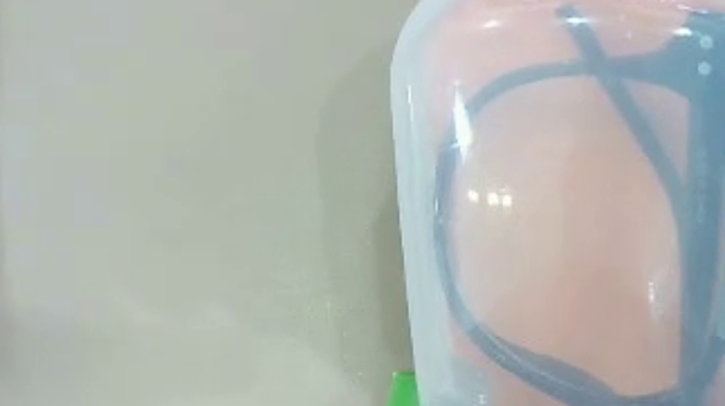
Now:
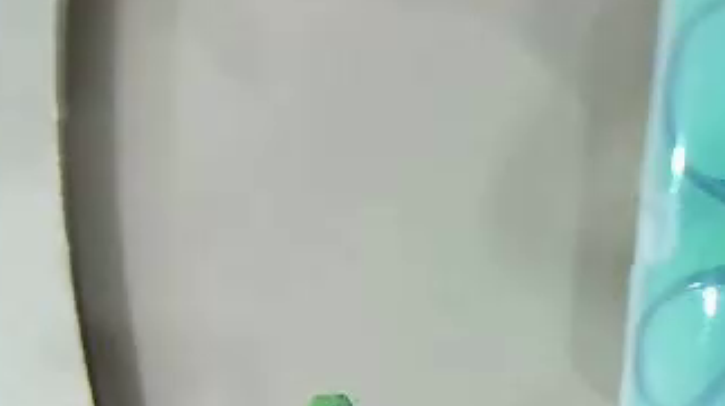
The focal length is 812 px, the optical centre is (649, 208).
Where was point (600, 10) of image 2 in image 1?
hidden
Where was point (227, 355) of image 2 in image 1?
out of view
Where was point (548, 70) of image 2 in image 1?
hidden
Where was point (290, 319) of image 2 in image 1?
out of view
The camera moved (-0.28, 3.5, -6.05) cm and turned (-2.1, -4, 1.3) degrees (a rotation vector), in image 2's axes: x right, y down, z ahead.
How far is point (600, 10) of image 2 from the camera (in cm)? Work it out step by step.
Match in image 1: hidden, so can't triangulate
Depth ≈ 20.5 cm
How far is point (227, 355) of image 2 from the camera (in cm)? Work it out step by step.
Match in image 1: out of view, so can't triangulate
Depth ≈ 24.1 cm
